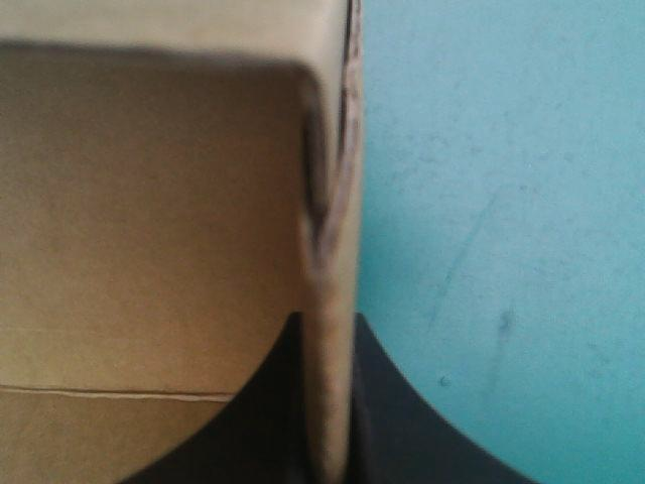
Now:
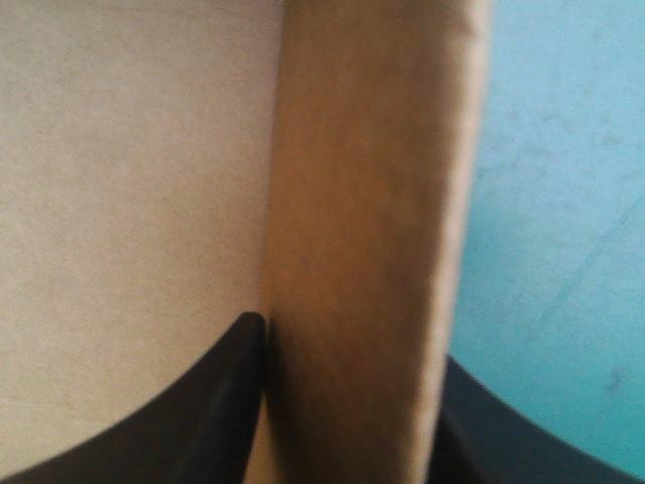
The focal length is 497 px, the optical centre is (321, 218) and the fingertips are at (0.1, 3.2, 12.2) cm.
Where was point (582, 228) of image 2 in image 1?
[464, 210]
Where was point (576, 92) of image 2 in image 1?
[450, 120]
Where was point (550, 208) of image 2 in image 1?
[442, 197]
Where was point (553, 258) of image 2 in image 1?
[449, 232]
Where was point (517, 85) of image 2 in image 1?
[411, 118]
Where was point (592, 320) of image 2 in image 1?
[481, 276]
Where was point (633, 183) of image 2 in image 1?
[493, 177]
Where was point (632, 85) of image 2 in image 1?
[484, 114]
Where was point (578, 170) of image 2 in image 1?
[457, 171]
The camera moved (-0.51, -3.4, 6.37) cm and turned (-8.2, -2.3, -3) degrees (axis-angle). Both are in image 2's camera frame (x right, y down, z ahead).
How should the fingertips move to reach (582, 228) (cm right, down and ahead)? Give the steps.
Match in image 1: (464, 210)
Lens distortion: small
With the camera's turn undone = (464, 210) rotated by (8.2, 2.3, 3) degrees = (490, 146)
Parallax in x = 490 - 582 = -92 px
Pixels from centre = 490 - 321 = 169 px
Depth = (focal length × move right - pixels from centre × move ahead) / parallax = (497 × (-0.51) - 169 × 6.37) / (-92) = (-253.47 - 1076.53) / (-92) = -1330 / (-92) = 14.5 cm
Right of the camera = (x - centre x) × depth / focal length = (582 - 321) × 14.5 / 497 = 7.6 cm
Down from the camera = (y - centre y) × depth / focal length = (228 - 218) × 14.5 / 497 = 0.3 cm
Offset = (right, down, depth) - fingertips = (7.6, 0.3, 14.5) - (0.1, 3.2, 12.2) = (7.5, -2.9, 2.3) cm
Would closing now pinch that exact spot? no
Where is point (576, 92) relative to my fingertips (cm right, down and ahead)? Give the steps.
Match in image 1: (450, 120)
Lens distortion: small
With the camera's turn undone = (450, 120) rotated by (8.2, 2.3, 3) degrees = (484, 50)
Parallax in x = 484 - 576 = -92 px
Pixels from centre = 484 - 321 = 163 px
Depth = (focal length × move right - pixels from centre × move ahead) / parallax = (497 × (-0.51) - 163 × 6.37) / (-92) = (-253.47 - 1038.31) / (-92) = -1291.78 / (-92) = 14.0 cm
Right of the camera = (x - centre x) × depth / focal length = (576 - 321) × 14.0 / 497 = 7.2 cm
Down from the camera = (y - centre y) × depth / focal length = (92 - 218) × 14.0 / 497 = -3.5 cm
Offset = (right, down, depth) - fingertips = (7.2, -3.5, 14.0) - (0.1, 3.2, 12.2) = (7.1, -6.7, 1.8) cm
Would closing now pinch that exact spot? no
